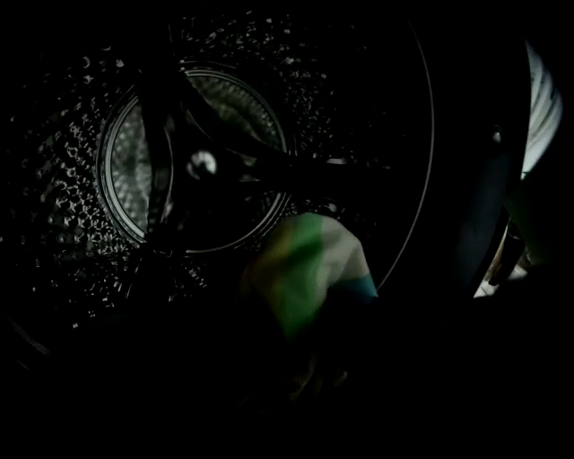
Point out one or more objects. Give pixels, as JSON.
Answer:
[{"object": "cloth", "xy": [308, 268]}, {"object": "dark drum", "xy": [194, 161]}]

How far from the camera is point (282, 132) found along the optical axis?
34.0 centimetres

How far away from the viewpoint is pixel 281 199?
418mm

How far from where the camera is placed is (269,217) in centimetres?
42.3

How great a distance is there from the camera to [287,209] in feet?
1.337

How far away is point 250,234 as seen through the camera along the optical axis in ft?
1.350
